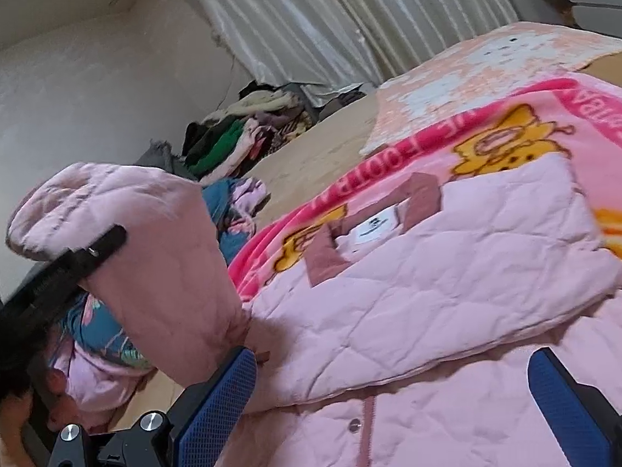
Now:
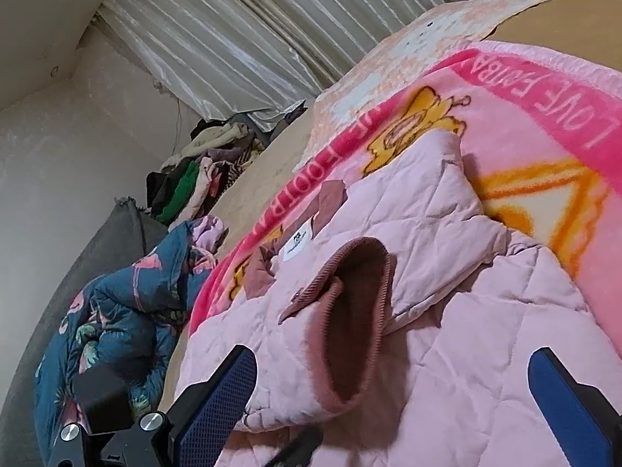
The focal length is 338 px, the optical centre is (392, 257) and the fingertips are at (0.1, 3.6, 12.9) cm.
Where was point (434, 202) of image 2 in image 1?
[568, 226]
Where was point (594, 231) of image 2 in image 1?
out of view
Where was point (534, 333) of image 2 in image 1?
out of view
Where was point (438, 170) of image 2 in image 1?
[569, 195]
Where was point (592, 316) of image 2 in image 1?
out of view
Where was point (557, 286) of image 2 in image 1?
out of view
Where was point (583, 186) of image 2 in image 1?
out of view
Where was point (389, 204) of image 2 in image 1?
[518, 215]
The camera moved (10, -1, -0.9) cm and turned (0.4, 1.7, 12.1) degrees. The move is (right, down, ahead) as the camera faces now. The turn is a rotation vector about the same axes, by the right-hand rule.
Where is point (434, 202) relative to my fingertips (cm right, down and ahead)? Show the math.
In image 1: (568, 226)
Lens distortion: too large to triangulate
Estimated depth ≈ 28.2 cm
Right of the camera = (x - centre x) · depth / focal length = (434 - 392) · 28.2 / 338 = 3.5 cm
Down from the camera = (y - centre y) · depth / focal length = (202 - 257) · 28.2 / 338 = -4.6 cm
Offset = (right, down, depth) - fingertips = (3.5, -4.6, 28.2) - (0.1, 3.6, 12.9) = (3.4, -8.2, 15.3) cm
Between the fingers? no
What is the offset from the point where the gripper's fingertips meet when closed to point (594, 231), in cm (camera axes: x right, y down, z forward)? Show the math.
In image 1: out of view, so can't triangulate
Estimated depth ≈ 21.2 cm
Right of the camera ≈ 14.6 cm
Down from the camera ≈ -1.8 cm
Offset = (right, down, depth) - fingertips = (14.6, -1.8, 21.2) - (0.1, 3.6, 12.9) = (14.5, -5.4, 8.3) cm
Between the fingers? no
